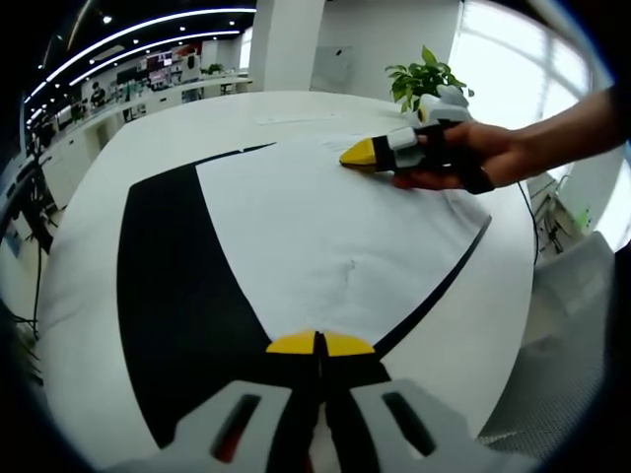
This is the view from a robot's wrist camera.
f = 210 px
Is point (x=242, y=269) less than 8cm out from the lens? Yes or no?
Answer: No.
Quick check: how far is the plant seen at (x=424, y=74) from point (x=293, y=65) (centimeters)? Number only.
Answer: 233.3
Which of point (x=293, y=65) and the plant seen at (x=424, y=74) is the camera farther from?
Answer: point (x=293, y=65)
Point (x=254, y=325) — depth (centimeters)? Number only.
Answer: 12.1
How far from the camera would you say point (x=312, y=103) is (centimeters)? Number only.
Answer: 63.8
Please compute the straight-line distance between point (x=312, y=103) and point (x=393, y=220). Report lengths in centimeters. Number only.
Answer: 63.8
